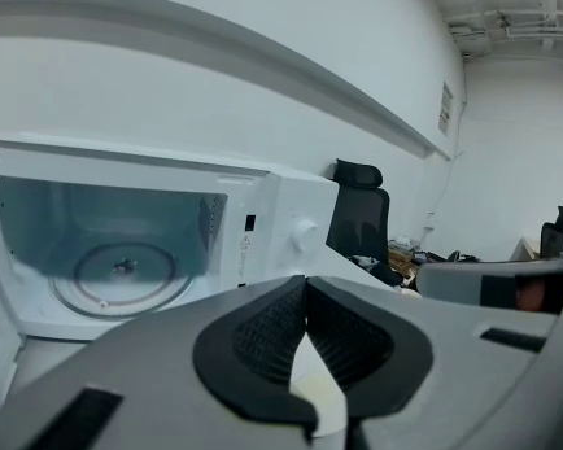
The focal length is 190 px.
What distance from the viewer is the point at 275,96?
0.81 metres

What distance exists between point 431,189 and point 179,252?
269.9 cm

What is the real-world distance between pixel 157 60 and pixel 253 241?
2.705 ft

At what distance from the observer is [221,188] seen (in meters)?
0.21

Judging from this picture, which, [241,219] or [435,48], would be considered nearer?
[241,219]

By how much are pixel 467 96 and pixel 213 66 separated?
3190 millimetres

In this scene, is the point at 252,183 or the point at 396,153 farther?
the point at 396,153

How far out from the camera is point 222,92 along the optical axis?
0.70 m

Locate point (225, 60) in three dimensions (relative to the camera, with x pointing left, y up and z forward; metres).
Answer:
(0.265, 0.682, 0.642)

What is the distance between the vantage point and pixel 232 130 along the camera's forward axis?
0.80 metres

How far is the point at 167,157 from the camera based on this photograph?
0.552ft

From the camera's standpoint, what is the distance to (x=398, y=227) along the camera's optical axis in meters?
1.96

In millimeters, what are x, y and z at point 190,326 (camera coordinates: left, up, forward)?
(33, -38, 68)

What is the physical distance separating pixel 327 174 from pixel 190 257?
3.222 ft

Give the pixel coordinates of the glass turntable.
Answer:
[123,274]

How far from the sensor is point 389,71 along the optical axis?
0.91m

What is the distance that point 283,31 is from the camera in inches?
22.15

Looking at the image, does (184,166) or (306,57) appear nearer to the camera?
(184,166)
